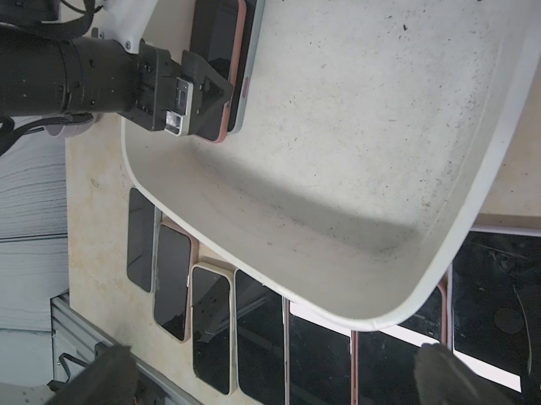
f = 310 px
vertical error from the gripper axis to the phone at x=220, y=9, wrist view (mm) = 81 up
gripper approach offset of the phone at x=220, y=9 (mm) = 321
the phone at x=220, y=9 left-right relation to gripper = left
